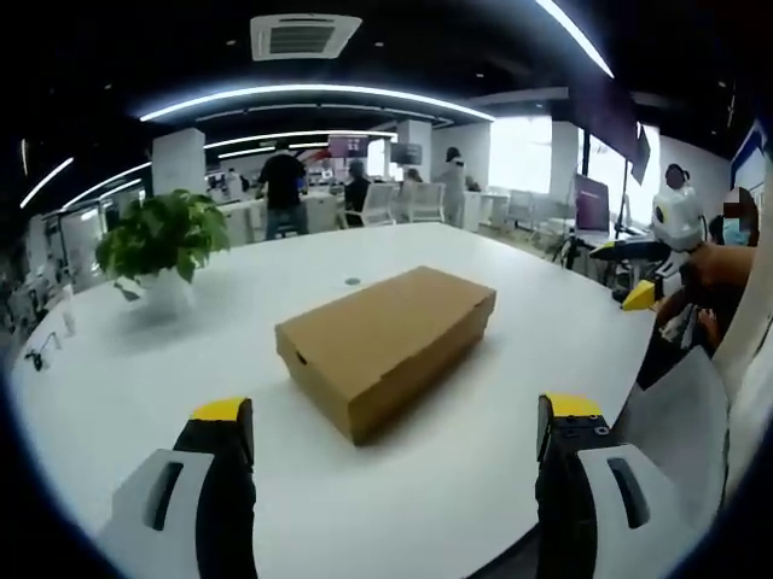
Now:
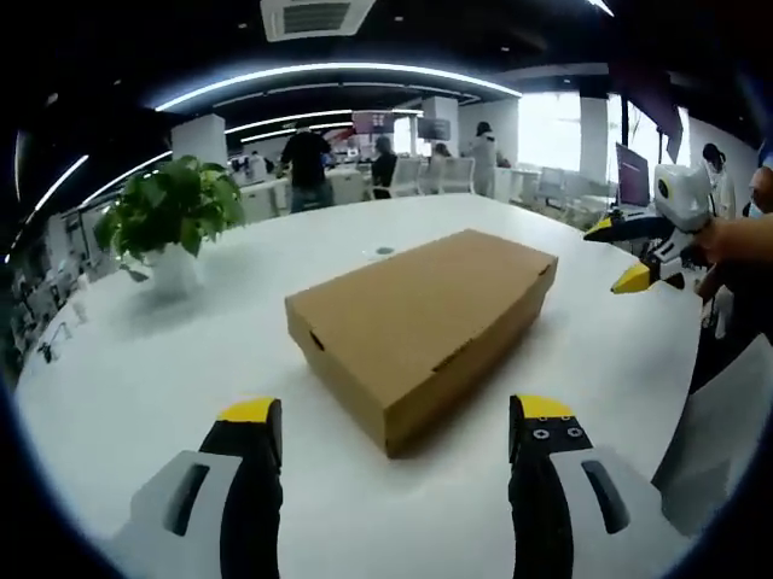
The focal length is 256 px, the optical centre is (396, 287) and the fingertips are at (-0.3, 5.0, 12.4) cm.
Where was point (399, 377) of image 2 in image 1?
[358, 381]
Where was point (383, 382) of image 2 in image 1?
[348, 385]
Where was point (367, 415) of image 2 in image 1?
[336, 412]
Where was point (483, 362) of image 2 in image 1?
[425, 374]
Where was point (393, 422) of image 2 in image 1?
[356, 414]
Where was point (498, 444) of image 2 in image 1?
[440, 437]
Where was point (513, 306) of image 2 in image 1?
[448, 333]
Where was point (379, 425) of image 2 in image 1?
[345, 417]
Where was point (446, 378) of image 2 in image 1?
[395, 383]
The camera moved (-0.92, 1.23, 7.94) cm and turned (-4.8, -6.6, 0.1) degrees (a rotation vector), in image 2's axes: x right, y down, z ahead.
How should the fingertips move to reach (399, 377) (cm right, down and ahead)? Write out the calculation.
In image 1: (358, 381)
Lens distortion: too large to triangulate
Depth ≈ 14.7 cm
Right of the camera ≈ 0.2 cm
Down from the camera ≈ 5.4 cm
From the fingertips = (right, down, depth) − fingertips = (0.2, 5.4, 14.7) − (-0.3, 5.0, 12.4) = (0.5, 0.4, 2.3) cm
Between the fingers? no
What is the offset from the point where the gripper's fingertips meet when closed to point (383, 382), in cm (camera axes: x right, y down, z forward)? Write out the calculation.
In image 1: (348, 385)
Lens distortion: too large to triangulate
Depth ≈ 14.4 cm
Right of the camera ≈ -0.7 cm
Down from the camera ≈ 5.7 cm
From the fingertips = (right, down, depth) − fingertips = (-0.7, 5.7, 14.4) − (-0.3, 5.0, 12.4) = (-0.4, 0.7, 2.0) cm
Between the fingers? no
